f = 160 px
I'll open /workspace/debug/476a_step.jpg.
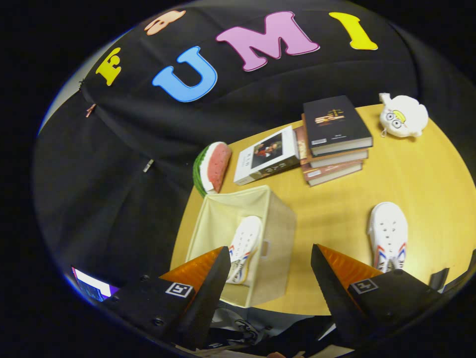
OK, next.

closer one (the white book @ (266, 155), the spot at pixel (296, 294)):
the spot at pixel (296, 294)
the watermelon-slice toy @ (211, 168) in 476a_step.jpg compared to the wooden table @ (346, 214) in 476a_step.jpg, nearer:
the wooden table
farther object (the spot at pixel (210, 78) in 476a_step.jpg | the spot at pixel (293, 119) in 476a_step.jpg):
the spot at pixel (293, 119) in 476a_step.jpg
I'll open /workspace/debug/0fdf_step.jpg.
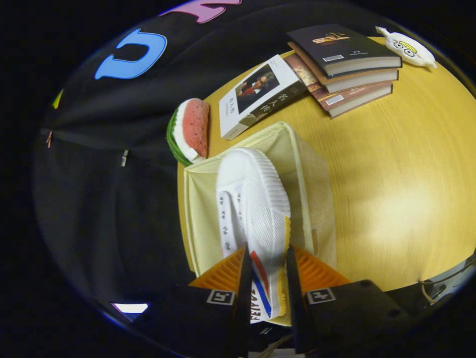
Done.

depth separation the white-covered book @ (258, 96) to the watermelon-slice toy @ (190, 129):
15.1 centimetres
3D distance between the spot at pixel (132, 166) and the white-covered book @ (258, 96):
96.3 centimetres
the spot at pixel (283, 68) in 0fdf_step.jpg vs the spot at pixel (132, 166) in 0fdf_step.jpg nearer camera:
the spot at pixel (283, 68) in 0fdf_step.jpg
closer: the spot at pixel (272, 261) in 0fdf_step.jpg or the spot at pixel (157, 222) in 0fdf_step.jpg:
the spot at pixel (272, 261) in 0fdf_step.jpg
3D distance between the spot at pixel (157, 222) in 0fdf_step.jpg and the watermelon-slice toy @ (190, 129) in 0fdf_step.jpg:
76.2 centimetres
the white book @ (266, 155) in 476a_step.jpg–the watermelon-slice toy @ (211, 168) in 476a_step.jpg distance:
24.3 centimetres
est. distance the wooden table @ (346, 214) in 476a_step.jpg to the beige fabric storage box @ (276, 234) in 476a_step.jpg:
19.3 centimetres
